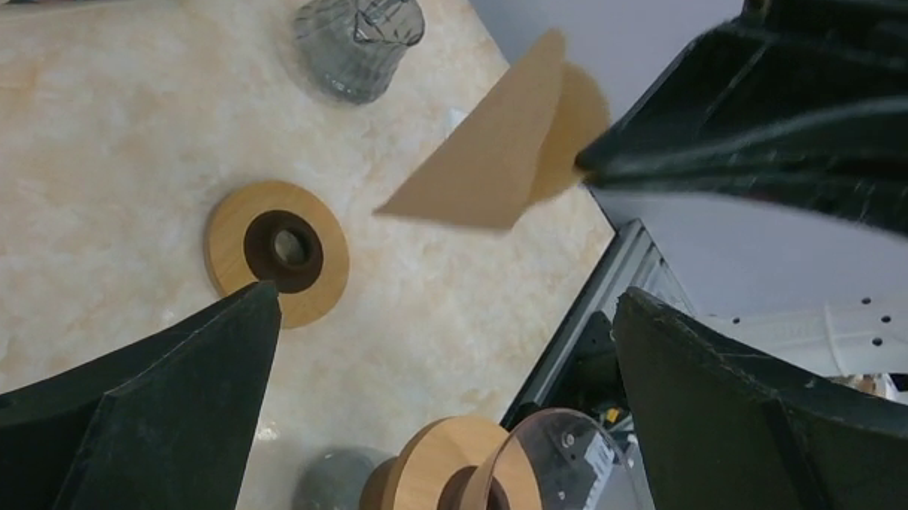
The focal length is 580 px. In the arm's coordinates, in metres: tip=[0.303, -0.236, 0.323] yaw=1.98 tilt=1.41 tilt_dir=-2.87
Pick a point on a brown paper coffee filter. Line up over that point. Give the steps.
Brown paper coffee filter: pixel (509, 157)
Spot straight below the gripper: (133, 435)
Gap right in the picture ≈ 0.024 m
Gap up in the picture ≈ 0.053 m
Picture right, in the arm's axes = (cos(yaw), sin(yaw)) = (cos(1.98), sin(1.98)) = (-0.398, 0.917)
Picture up, in the arm's axes = (-sin(yaw), cos(yaw)) = (-0.917, -0.398)
Move = gap right * picture right + gap up * picture up = 0.024 * (-0.398, 0.917) + 0.053 * (-0.917, -0.398) = (-0.058, 0.001) m
New position = tip + move = (0.303, -0.236) + (-0.058, 0.001) = (0.245, -0.235) m
Length of the move = sqrt((-0.058)^2 + 0.001^2) = 0.058 m
Lined up already (within 0.02 m)? 0.058 >= 0.02, so no
